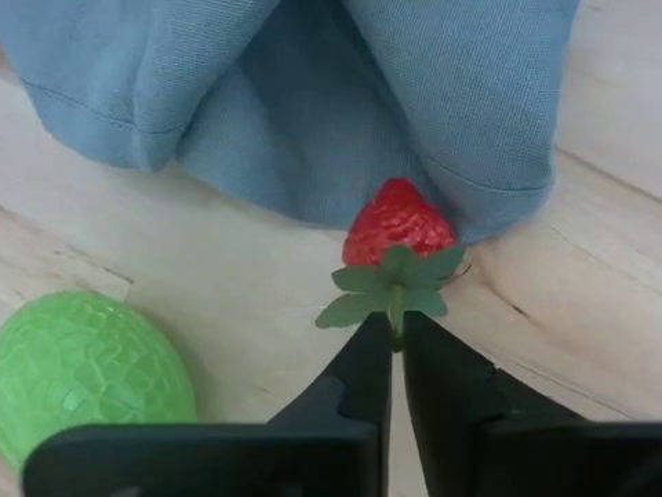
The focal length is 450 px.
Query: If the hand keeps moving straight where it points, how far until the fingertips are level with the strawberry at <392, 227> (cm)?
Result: 1.7 centimeters.
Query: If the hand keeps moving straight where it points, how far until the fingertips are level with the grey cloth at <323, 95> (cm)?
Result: 5.8 centimeters.
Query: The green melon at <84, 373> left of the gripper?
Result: Yes.
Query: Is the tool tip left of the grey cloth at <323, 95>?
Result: No.
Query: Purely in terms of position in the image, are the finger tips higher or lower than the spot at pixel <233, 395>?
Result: Higher.
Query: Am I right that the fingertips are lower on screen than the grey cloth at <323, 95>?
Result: Yes.
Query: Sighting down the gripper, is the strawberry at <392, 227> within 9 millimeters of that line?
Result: No.
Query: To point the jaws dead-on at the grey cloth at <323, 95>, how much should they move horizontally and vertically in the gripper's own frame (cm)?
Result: 2.0 centimeters left, 5.2 centimeters up.
